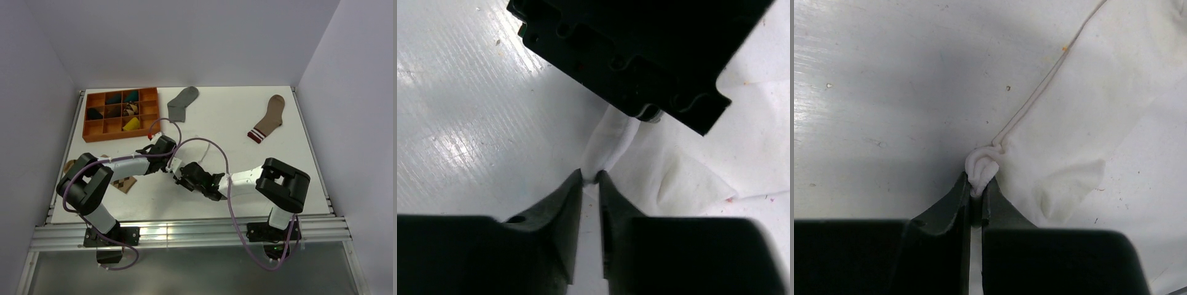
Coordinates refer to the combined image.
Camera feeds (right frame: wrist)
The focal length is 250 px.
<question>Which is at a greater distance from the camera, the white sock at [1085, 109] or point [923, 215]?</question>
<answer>The white sock at [1085, 109].</answer>
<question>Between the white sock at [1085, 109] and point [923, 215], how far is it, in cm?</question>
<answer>13.9 cm.</answer>
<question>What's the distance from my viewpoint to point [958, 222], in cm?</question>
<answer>7.8 cm.</answer>
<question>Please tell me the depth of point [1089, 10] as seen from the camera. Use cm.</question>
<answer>14.7 cm.</answer>
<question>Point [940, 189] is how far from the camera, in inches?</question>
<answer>5.9 in.</answer>
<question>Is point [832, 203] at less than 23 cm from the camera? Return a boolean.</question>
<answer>True</answer>
